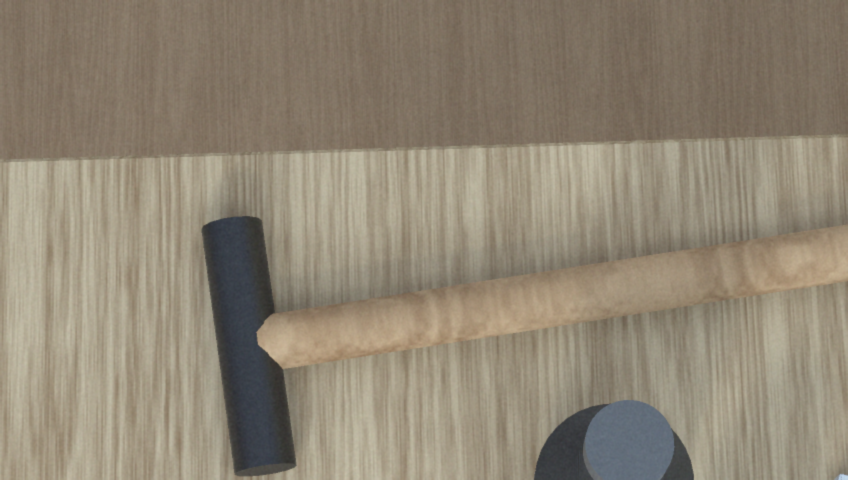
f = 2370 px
Input: Need the closer of pixel x=249, y=123 and the hammer at pixel x=459, y=313 to the camera. Answer in a sentence.
Output: Of the hammer at pixel x=459, y=313 and pixel x=249, y=123, the one nearer the lens is the hammer at pixel x=459, y=313.
Input: Need the closer of pixel x=791, y=26 and pixel x=574, y=296 to the camera. Answer in a sentence.
Output: Of pixel x=574, y=296 and pixel x=791, y=26, the one nearer the lens is pixel x=574, y=296.
Input: Need the closer of pixel x=795, y=19 and pixel x=244, y=407 to the camera. Answer in a sentence.
Output: Of pixel x=244, y=407 and pixel x=795, y=19, the one nearer the lens is pixel x=244, y=407.
Input: Where along the depth axis is pixel x=115, y=312, counting from the camera? Roughly is fine. Answer in a sentence.
Output: From where the picture was taken, pixel x=115, y=312 is about 105 cm away.
Input: the depth at pixel x=634, y=223? Roughly is fine. Tell me briefly.
Output: Along the camera's viewing axis, pixel x=634, y=223 is 106 cm out.
